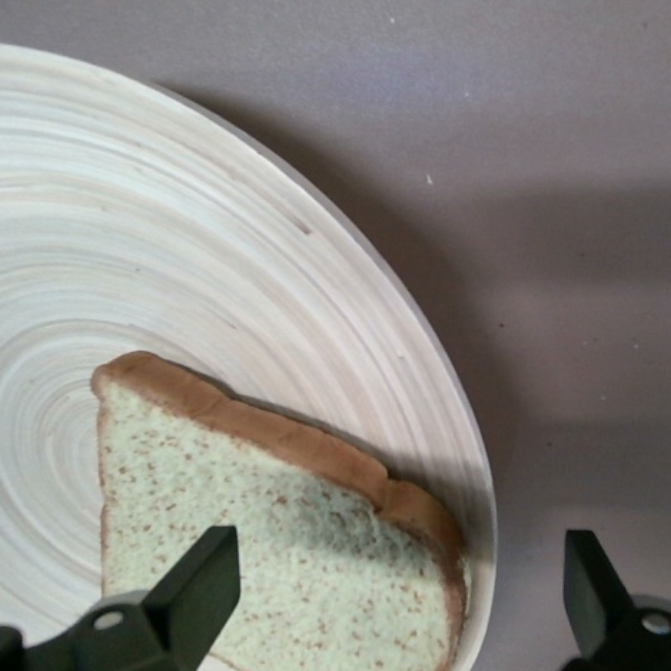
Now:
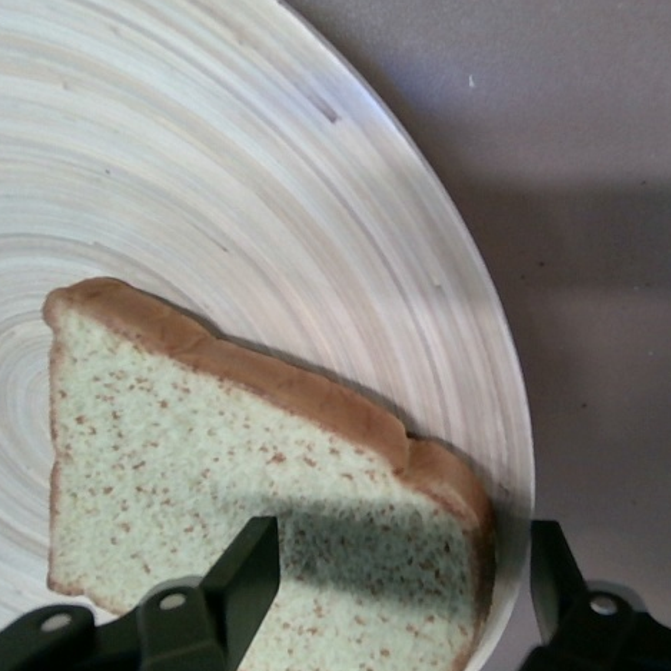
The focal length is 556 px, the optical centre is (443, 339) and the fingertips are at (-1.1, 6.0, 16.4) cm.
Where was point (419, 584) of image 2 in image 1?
[402, 603]
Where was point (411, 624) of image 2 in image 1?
[398, 638]
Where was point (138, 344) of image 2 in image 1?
[165, 409]
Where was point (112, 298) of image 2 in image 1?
[144, 370]
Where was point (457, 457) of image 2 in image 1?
[430, 495]
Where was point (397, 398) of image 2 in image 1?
[380, 445]
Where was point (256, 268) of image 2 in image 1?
[259, 341]
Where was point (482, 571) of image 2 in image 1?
[452, 592]
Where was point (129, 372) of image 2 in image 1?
[160, 431]
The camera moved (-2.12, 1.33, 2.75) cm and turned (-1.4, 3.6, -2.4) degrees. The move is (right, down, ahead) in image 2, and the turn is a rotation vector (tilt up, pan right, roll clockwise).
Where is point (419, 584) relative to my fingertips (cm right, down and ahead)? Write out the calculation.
In image 1: (402, 603)
Lens distortion: small
Without the rotation = (402, 603) rotated by (1.4, -3.6, 2.4) degrees = (357, 586)
Shift in x = 357 − 419 = -62 px
Pixels from centre = 357 − 443 = -86 px
Depth = (focal length × move right − pixels from centre × move ahead) / shift = (556 × (-2.12) − (-86) × 2.75) / (-62) = (-1178.72 − (-236.5)) / (-62) = -942.22 / (-62) = 15.2 cm
Right of the camera = (x − centre x) × depth / focal length = (419 − 443) × 15.2 / 556 = -0.7 cm
Down from the camera = (y − centre y) × depth / focal length = (584 − 339) × 15.2 / 556 = 6.7 cm
From the fingertips = (right, down, depth) − fingertips = (-0.7, 6.7, 15.2) − (-1.1, 6.0, 16.4) = (0.4, 0.7, -1.2) cm
Would the fingertips close on that exact spot? yes
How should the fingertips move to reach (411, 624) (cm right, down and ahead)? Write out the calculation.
In image 1: (398, 638)
Lens distortion: small
Without the rotation = (398, 638) rotated by (1.4, -3.6, 2.4) degrees = (351, 620)
Shift in x = 351 − 411 = -60 px
Pixels from centre = 351 − 443 = -92 px
Depth = (focal length × move right − pixels from centre × move ahead) / shift = (556 × (-2.12) − (-92) × 2.75) / (-60) = (-1178.72 − (-253)) / (-60) = -925.72 / (-60) = 15.4 cm
Right of the camera = (x − centre x) × depth / focal length = (411 − 443) × 15.4 / 556 = -0.9 cm
Down from the camera = (y − centre y) × depth / focal length = (624 − 339) × 15.4 / 556 = 7.9 cm
From the fingertips = (right, down, depth) − fingertips = (-0.9, 7.9, 15.4) − (-1.1, 6.0, 16.4) = (0.2, 1.9, -1.0) cm
Would the fingertips close on that exact spot? no
